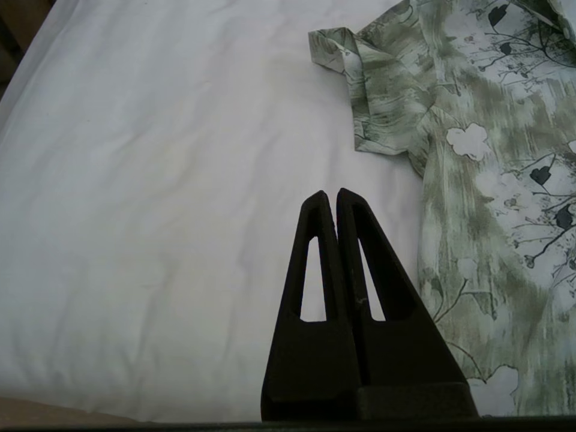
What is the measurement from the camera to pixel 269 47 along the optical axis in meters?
0.431

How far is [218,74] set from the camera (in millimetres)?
410

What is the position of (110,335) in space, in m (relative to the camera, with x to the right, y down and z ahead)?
(-0.130, 0.088, 0.290)

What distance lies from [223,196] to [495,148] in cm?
24.7

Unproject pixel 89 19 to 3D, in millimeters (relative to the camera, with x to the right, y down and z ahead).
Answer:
(-223, -221, 448)

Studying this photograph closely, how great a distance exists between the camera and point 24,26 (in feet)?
4.205

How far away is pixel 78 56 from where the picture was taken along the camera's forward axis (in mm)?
418

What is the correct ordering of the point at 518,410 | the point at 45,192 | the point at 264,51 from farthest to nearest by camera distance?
the point at 264,51 > the point at 45,192 > the point at 518,410

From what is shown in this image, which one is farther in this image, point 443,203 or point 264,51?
point 264,51

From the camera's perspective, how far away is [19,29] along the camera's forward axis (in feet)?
4.237

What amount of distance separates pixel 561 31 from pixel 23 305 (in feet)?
1.855

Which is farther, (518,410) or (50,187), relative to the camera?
(50,187)

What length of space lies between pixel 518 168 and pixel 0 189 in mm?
449

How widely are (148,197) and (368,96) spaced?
221mm

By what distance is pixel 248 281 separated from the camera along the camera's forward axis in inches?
11.70

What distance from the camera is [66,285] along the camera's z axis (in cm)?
30.2

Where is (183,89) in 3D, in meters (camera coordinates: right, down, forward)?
(-0.104, -0.127, 0.398)

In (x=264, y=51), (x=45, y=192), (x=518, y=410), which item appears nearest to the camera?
(x=518, y=410)

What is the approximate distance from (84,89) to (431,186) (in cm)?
34.6

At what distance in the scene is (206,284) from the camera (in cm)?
29.7

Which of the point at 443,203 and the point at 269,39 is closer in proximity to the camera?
the point at 443,203

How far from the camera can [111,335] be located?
0.290 metres

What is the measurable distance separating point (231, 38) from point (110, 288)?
29.6 cm
